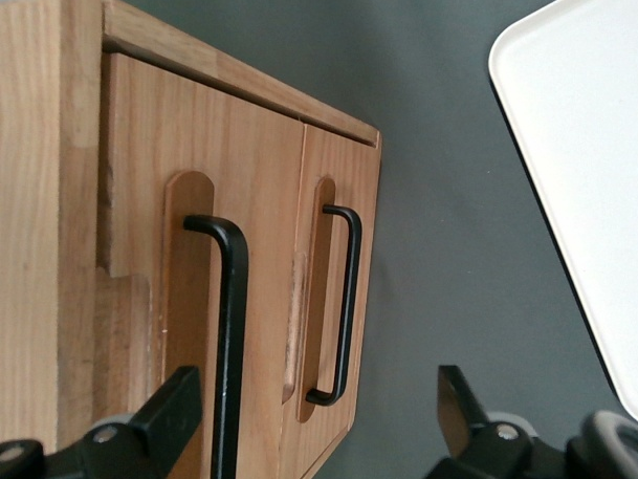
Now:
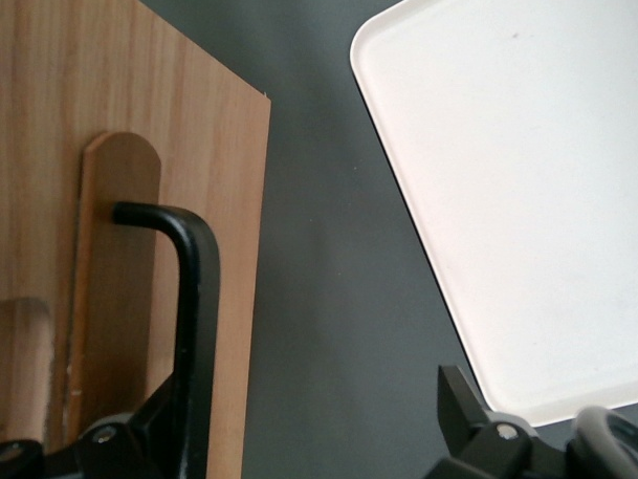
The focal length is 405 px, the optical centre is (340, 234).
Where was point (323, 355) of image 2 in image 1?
[450, 347]
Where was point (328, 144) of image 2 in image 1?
[462, 147]
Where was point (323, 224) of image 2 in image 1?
[454, 225]
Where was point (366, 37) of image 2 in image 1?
[507, 41]
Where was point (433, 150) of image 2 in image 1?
[573, 154]
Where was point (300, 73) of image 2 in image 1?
[434, 79]
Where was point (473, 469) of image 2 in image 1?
on the gripper
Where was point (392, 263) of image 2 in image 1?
[524, 264]
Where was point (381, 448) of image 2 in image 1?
hidden
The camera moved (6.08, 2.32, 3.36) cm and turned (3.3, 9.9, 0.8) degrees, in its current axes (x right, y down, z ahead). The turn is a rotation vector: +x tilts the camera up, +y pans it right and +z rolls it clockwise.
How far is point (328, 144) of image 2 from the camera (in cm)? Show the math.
In image 1: (462, 147)
Lens distortion: small
Corrected for the turn = (462, 147) rotated by (-3.3, -9.9, -0.8) degrees = (387, 173)
Shift in x = 387 - 328 = 59 px
Pixels from centre = 387 - 340 = 47 px
Depth = (focal length · move right - pixels from centre · move ahead) / shift = (405 · 6.08 - 47 · 3.36) / 59 = (2462.4 - 157.92) / 59 = 2304.48 / 59 = 39.1 cm
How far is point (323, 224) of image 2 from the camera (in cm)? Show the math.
In image 1: (454, 225)
Lens distortion: small
Corrected for the turn = (454, 225) rotated by (-3.3, -9.9, -0.8) degrees = (381, 247)
Shift in x = 381 - 323 = 58 px
Pixels from centre = 381 - 340 = 41 px
Depth = (focal length · move right - pixels from centre · move ahead) / shift = (405 · 6.08 - 41 · 3.36) / 58 = (2462.4 - 137.76) / 58 = 2324.64 / 58 = 40.1 cm
